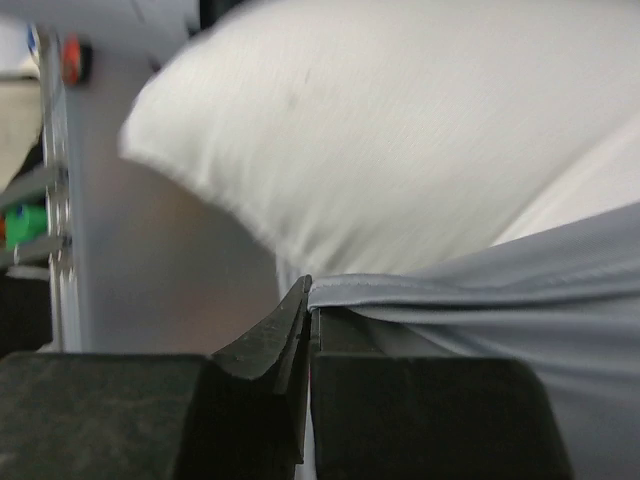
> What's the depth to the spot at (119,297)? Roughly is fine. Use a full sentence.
The estimated depth of the spot at (119,297) from the camera is 24 in.
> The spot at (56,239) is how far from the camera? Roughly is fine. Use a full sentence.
The photo places the spot at (56,239) at a depth of 27 in.
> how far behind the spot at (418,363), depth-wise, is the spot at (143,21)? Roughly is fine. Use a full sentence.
The extra depth of the spot at (143,21) over the spot at (418,363) is 11 in.
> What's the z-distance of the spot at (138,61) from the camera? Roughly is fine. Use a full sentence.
In camera coordinates, the spot at (138,61) has a depth of 25 in.
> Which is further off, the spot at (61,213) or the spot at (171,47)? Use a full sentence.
Between the spot at (61,213) and the spot at (171,47), the greater distance from the camera belongs to the spot at (61,213).
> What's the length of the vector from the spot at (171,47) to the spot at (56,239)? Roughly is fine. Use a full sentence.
The spot at (171,47) and the spot at (56,239) are 20 in apart.
